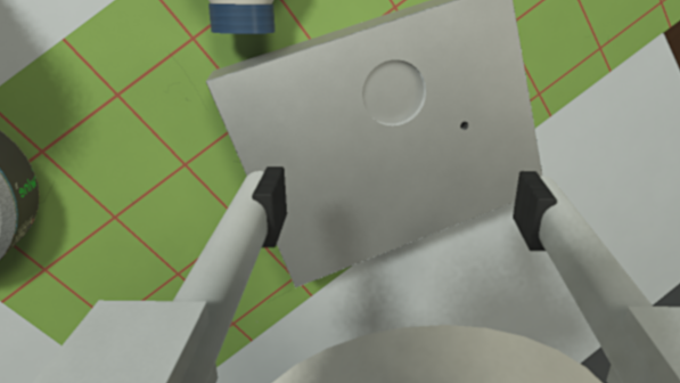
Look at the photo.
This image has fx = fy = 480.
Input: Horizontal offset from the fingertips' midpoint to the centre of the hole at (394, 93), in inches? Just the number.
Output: 1.1
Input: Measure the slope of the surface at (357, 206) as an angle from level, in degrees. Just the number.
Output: 0
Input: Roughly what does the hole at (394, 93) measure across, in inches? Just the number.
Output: 1.3
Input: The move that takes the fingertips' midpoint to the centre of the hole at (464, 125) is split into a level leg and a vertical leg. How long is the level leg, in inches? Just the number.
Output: 2.3
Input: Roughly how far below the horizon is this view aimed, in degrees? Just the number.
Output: 67
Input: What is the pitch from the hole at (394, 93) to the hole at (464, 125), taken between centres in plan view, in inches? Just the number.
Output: 1.7
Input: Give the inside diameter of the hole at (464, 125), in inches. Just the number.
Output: 0.2
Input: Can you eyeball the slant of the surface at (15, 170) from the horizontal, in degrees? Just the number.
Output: 90
